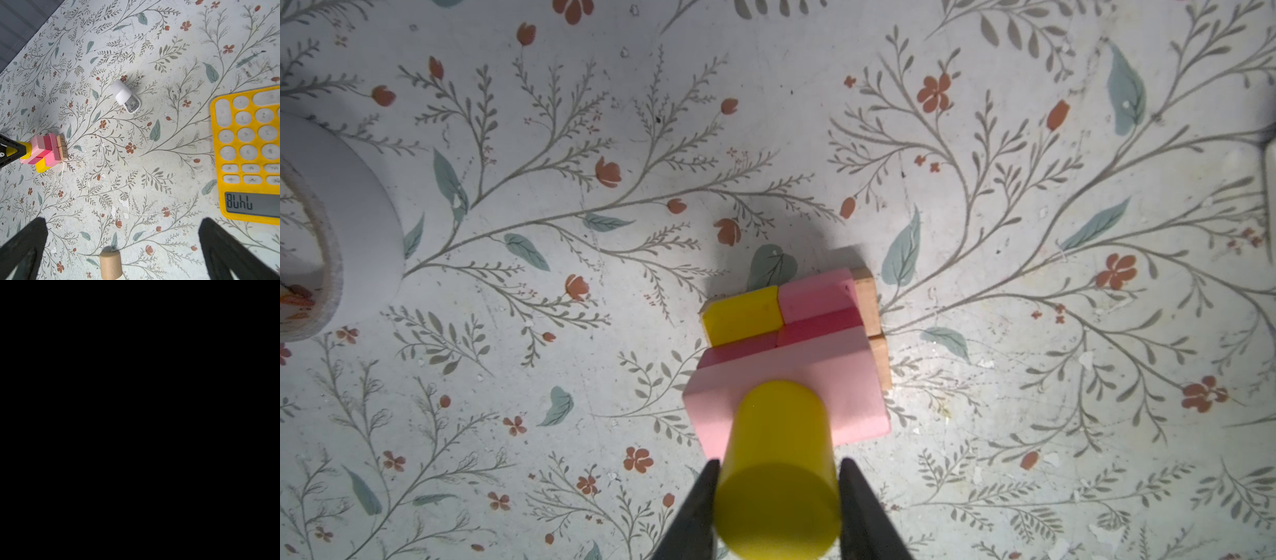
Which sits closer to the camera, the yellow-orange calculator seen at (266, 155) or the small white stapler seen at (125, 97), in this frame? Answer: the yellow-orange calculator
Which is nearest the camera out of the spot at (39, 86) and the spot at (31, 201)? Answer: the spot at (31, 201)
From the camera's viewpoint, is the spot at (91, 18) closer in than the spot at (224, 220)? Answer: no
